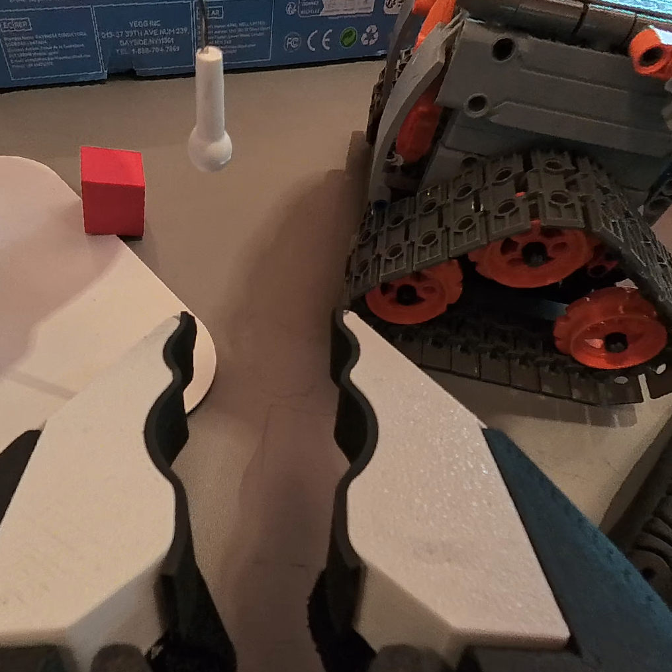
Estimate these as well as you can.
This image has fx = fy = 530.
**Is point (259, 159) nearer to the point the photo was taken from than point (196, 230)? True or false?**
False.

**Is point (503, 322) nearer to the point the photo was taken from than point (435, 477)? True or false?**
False.

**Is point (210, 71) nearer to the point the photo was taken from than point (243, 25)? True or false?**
True.

